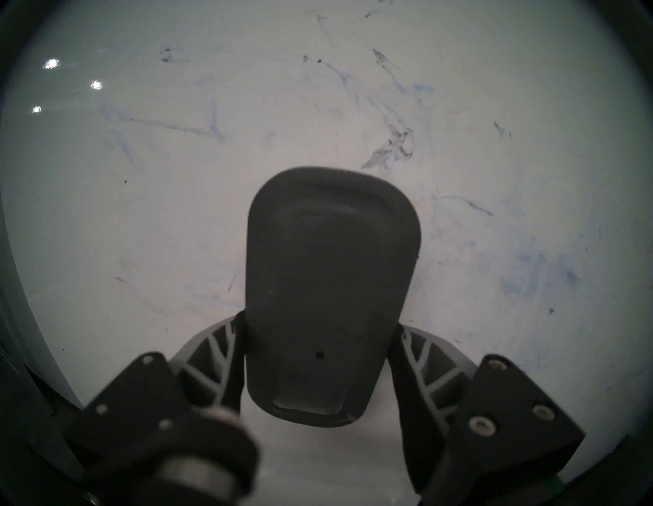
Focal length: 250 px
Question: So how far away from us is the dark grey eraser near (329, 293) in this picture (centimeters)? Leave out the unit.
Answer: 9.1

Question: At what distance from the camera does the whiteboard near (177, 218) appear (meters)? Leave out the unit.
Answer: 0.110

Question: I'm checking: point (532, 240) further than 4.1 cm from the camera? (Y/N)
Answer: Y

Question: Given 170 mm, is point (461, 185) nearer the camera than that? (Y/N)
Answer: Y

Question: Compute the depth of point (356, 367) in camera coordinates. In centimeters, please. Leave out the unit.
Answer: 10.2

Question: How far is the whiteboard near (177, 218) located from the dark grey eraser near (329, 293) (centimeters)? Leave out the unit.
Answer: 7.9

